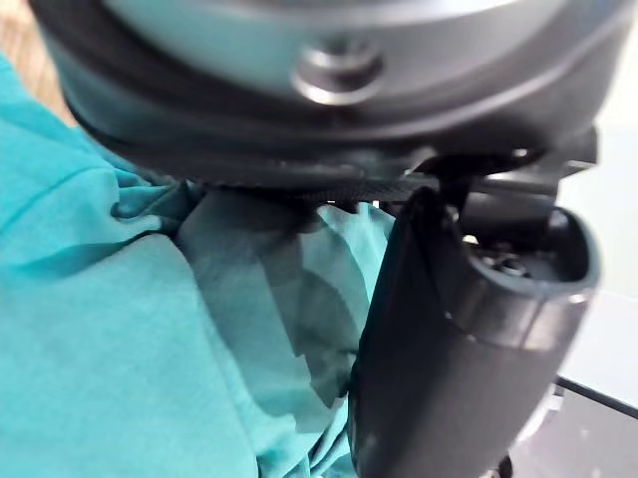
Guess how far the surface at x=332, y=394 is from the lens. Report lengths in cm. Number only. 8.9
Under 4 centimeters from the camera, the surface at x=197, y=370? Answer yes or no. no
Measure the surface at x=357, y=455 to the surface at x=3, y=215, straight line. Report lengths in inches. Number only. 3.8
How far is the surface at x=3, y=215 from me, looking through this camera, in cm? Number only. 5.8
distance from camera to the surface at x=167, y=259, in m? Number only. 0.072
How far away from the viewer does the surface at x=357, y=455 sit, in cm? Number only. 7.9
